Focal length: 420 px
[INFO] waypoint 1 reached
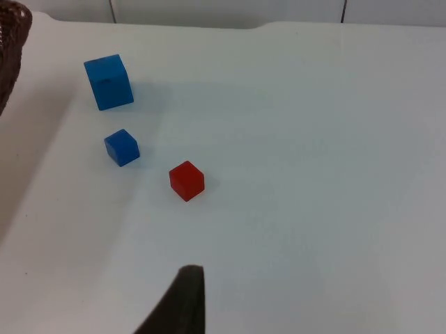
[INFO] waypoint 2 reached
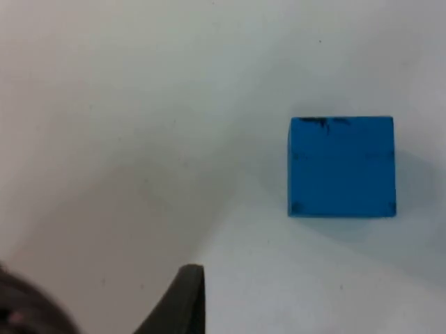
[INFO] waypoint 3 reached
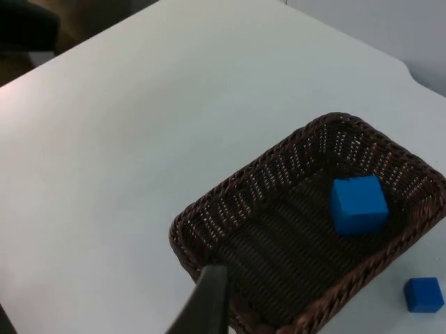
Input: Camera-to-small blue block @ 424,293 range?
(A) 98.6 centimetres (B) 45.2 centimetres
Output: B
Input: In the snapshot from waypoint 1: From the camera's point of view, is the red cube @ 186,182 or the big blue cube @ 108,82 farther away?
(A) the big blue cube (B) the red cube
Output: A
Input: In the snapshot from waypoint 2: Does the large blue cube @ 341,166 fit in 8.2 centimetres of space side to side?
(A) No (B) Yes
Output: B
